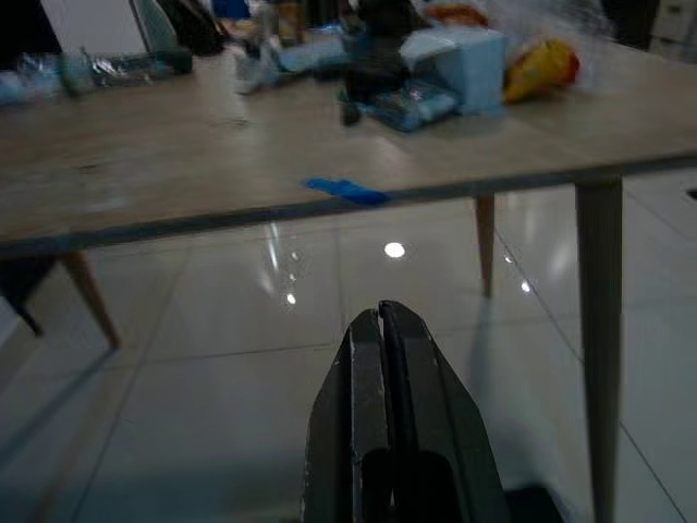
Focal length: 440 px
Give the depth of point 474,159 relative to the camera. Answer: 0.344 m
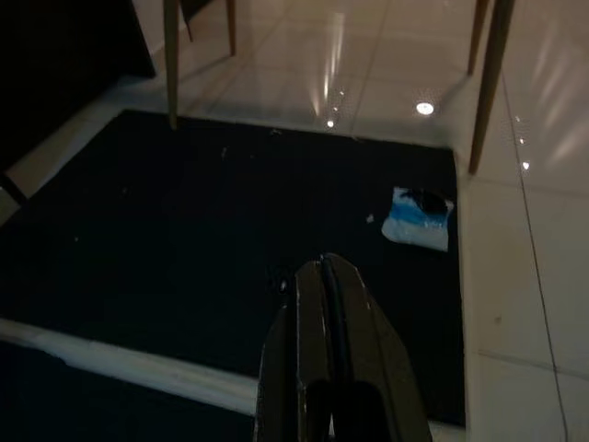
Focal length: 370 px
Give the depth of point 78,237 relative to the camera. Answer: 1.032 m
